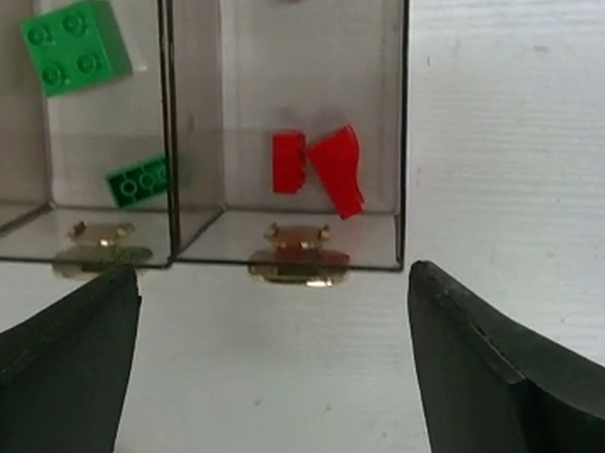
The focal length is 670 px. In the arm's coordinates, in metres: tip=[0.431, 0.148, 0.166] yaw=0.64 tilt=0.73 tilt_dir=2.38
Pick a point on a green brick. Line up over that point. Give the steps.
Green brick: pixel (76, 43)
Spot straight below the gripper: (328, 193)
Gap right in the picture ≈ -0.099 m
Gap up in the picture ≈ 0.060 m
Picture right, in the arm's axes = (cos(yaw), sin(yaw)) = (cos(0.64), sin(0.64)) = (0.802, 0.597)
Picture up, in the arm's axes = (-sin(yaw), cos(yaw)) = (-0.597, 0.802)
Move = gap right · picture right + gap up · picture up = -0.099 · (0.802, 0.597) + 0.060 · (-0.597, 0.802) = (-0.115, -0.011) m
New position = tip + move = (0.431, 0.148) + (-0.115, -0.011) = (0.316, 0.137) m
Distance to move = √((-0.115)² + (-0.011)²) = 0.116 m
Lined up already (within 0.02 m)? 0.116 ≥ 0.02, so no
